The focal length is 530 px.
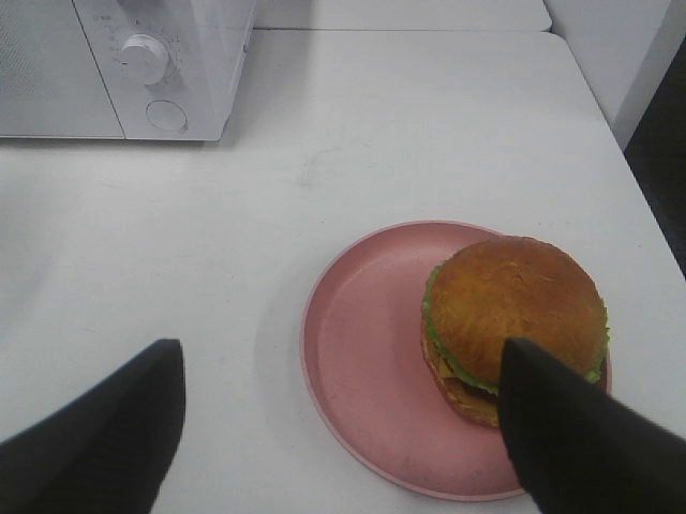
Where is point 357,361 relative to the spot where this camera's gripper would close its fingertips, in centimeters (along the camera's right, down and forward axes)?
(1.0, 5.8, 25.9)

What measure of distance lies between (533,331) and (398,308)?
0.128 metres

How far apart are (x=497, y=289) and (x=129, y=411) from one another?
0.838ft

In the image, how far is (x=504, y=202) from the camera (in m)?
0.489

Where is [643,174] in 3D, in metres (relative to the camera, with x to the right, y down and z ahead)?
(0.333, -0.069, 0.599)

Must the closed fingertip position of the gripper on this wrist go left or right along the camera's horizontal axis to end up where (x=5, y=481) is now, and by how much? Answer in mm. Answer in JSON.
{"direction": "left", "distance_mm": 41}

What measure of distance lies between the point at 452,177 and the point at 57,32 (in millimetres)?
361

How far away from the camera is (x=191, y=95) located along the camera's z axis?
1.580 feet

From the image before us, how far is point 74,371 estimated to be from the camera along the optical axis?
38.3 centimetres

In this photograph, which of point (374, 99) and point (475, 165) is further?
point (374, 99)

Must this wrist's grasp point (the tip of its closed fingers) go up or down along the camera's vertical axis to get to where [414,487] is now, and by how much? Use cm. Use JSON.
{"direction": "down", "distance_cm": 11.5}

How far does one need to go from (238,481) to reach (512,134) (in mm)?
413

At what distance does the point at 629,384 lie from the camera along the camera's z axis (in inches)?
14.74

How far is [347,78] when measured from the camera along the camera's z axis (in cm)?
61.8

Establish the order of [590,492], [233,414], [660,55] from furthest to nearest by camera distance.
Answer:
[660,55] > [233,414] > [590,492]

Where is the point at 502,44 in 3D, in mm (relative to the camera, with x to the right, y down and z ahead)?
(196, -237, 665)

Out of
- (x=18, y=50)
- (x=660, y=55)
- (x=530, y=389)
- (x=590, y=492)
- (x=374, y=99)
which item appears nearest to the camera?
(x=590, y=492)

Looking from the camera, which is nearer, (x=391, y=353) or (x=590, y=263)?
(x=391, y=353)

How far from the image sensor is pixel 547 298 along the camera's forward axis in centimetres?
30.3

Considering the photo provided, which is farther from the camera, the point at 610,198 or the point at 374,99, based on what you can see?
the point at 374,99

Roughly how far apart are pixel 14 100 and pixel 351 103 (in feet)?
1.057

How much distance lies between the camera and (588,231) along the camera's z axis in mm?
467

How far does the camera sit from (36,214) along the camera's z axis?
48.0cm

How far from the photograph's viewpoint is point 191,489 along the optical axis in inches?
13.02

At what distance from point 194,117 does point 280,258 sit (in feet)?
0.537

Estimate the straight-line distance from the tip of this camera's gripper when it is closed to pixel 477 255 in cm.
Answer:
23.2

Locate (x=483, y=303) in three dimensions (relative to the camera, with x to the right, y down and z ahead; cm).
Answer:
(8.1, 3.9, 31.0)
